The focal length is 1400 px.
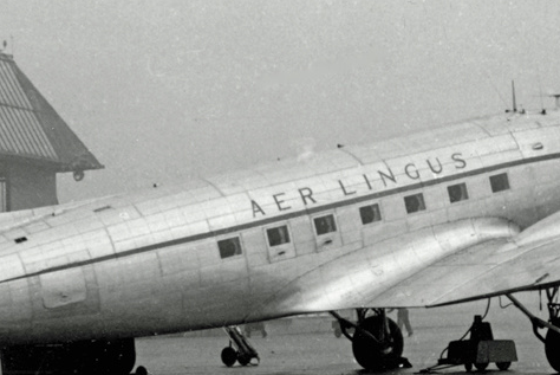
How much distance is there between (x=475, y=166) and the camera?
88.8 ft

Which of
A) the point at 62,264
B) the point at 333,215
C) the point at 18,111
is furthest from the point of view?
the point at 18,111

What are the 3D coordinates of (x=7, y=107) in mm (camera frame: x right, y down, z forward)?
(-12329, -3637, 63292)

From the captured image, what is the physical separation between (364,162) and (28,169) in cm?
3822

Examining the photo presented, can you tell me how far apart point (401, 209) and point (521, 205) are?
2774 millimetres

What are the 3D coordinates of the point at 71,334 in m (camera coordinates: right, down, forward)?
(-3.30, 2.32, 22.10)

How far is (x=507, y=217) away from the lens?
89.7 feet

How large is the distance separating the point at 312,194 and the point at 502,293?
14.0 feet

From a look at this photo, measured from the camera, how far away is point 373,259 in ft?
83.9

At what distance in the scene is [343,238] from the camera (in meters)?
25.5

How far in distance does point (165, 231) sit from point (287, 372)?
23.0 feet

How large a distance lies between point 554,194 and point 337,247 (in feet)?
16.9

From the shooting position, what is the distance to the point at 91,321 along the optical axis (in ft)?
72.5

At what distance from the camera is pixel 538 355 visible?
35.7 metres

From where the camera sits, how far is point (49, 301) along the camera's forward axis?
2149cm

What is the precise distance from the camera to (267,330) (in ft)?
232

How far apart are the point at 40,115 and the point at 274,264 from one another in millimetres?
42637

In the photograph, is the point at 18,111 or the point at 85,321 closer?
the point at 85,321

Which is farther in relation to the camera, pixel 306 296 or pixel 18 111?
pixel 18 111

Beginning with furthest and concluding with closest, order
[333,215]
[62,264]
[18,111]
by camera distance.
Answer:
1. [18,111]
2. [333,215]
3. [62,264]

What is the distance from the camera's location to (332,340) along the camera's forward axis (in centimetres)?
5468

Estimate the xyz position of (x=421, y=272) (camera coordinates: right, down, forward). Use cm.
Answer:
(255, 154, 2534)

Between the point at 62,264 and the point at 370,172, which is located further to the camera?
the point at 370,172
